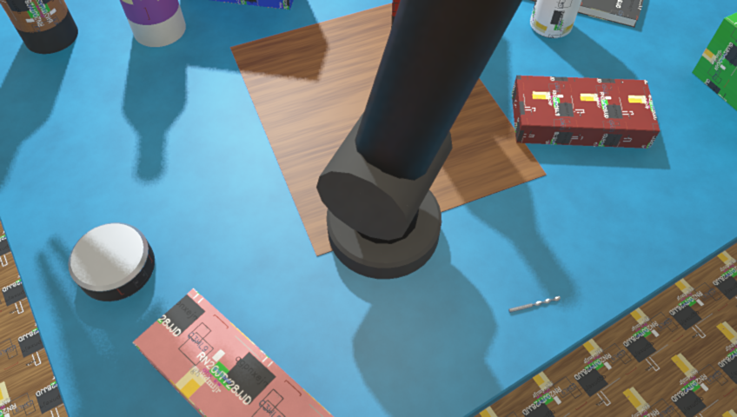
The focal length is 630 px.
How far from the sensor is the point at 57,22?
2.861ft

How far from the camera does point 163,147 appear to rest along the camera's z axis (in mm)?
806

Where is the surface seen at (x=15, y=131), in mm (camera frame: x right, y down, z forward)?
(-462, -101, 820)

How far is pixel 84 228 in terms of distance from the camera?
739 mm

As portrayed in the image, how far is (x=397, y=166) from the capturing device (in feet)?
1.827

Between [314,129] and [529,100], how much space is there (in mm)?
279

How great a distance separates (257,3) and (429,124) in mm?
555

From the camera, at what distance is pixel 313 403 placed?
1.829 feet

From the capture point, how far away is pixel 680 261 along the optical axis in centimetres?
71.5

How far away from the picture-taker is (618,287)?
2.285ft

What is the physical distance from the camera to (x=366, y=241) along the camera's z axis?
2.255 ft

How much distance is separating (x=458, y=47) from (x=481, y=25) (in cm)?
2.3

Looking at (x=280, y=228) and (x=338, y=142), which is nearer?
(x=280, y=228)

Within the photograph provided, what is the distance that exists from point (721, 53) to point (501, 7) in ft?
1.898

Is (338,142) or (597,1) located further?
(597,1)

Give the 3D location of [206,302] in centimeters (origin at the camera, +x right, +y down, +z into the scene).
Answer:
(-15.8, 9.2, 61.0)

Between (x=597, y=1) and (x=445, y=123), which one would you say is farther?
(x=597, y=1)

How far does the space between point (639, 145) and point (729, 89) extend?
0.161 meters

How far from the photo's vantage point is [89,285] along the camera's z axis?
2.168 feet

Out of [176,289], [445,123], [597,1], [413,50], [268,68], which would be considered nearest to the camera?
[413,50]

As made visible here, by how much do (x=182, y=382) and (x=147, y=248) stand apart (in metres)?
0.182

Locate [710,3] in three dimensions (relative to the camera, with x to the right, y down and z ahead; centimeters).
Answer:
(52.1, -31.2, 95.6)

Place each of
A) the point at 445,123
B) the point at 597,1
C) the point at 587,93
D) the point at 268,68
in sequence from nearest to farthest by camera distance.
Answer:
the point at 445,123 → the point at 587,93 → the point at 268,68 → the point at 597,1
